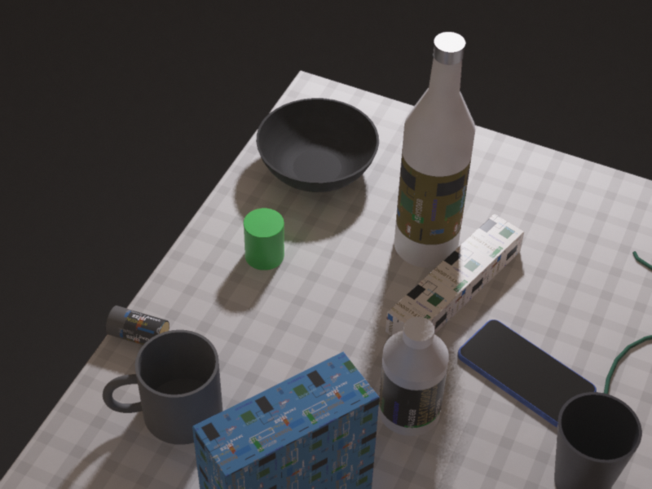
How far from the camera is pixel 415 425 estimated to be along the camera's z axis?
123.8 centimetres

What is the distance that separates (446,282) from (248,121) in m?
1.663

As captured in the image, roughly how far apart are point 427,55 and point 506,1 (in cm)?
32.3

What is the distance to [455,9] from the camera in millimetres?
3246

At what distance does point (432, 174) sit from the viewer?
129.2 centimetres

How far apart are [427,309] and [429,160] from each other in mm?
165

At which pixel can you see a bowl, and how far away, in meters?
[317,143], 1.533 meters

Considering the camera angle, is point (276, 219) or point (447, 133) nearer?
point (447, 133)

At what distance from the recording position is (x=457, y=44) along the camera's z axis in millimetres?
1204

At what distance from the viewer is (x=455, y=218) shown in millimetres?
1359

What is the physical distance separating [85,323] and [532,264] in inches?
52.75

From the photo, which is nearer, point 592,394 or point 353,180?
point 592,394

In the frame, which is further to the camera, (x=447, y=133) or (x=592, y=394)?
(x=447, y=133)

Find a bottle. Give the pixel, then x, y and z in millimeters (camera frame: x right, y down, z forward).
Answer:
[435, 163], at (116, -86, 1280)

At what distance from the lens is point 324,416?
40.50 inches

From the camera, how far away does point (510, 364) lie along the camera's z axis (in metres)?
1.306

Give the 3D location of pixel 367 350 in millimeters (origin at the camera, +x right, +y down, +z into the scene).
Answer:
(46, 116, 1325)

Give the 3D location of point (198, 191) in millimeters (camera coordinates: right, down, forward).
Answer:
(-292, -122, 2781)

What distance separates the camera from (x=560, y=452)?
45.69 inches
